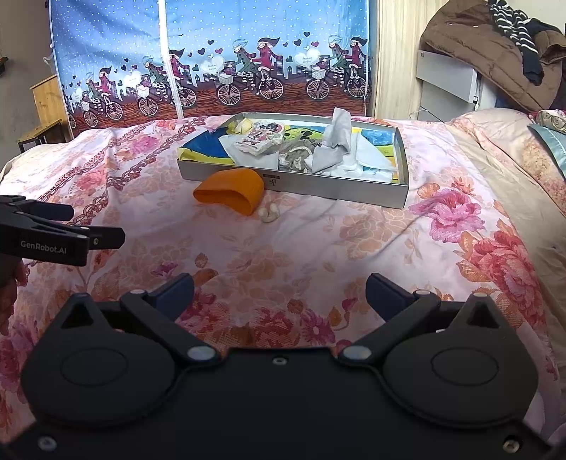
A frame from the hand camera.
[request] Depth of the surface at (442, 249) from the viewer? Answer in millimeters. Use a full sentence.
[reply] From where the picture was taken, the surface at (442, 249) is about 279 millimeters away.
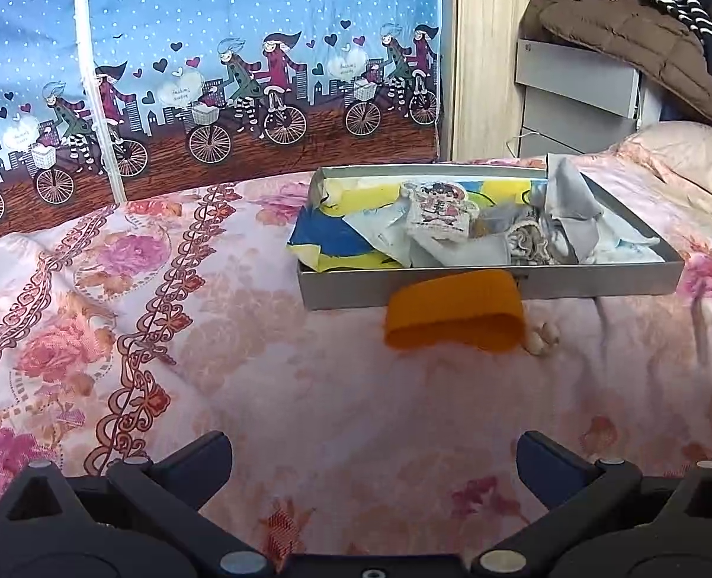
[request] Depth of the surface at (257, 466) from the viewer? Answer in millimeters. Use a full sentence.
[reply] From where the picture was taken, the surface at (257, 466) is about 224 millimeters away.
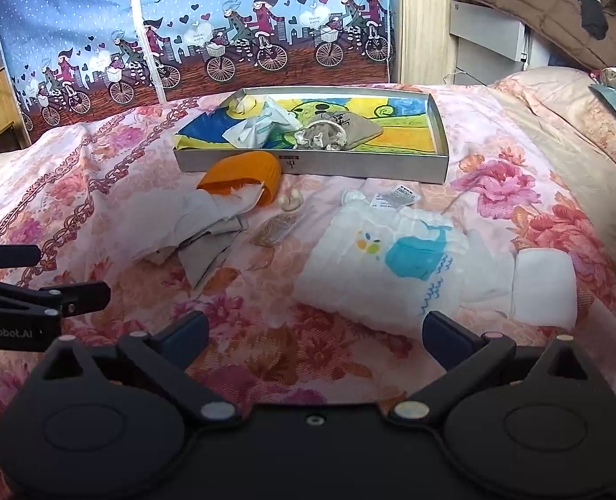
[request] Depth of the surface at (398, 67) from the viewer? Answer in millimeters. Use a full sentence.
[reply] From where the picture was taken, the surface at (398, 67) is about 1037 millimeters away.
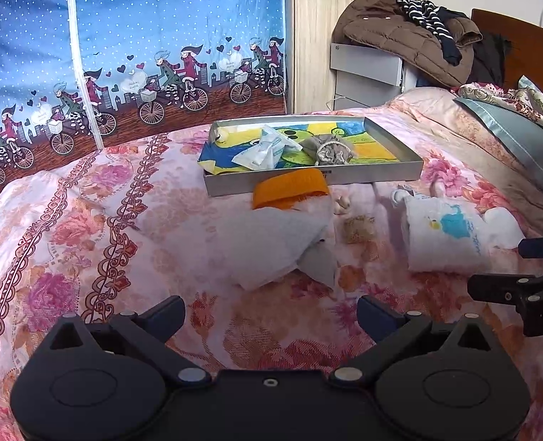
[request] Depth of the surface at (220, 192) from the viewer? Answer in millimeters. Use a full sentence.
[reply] From where the picture was taken, the surface at (220, 192) is about 372 millimeters away.
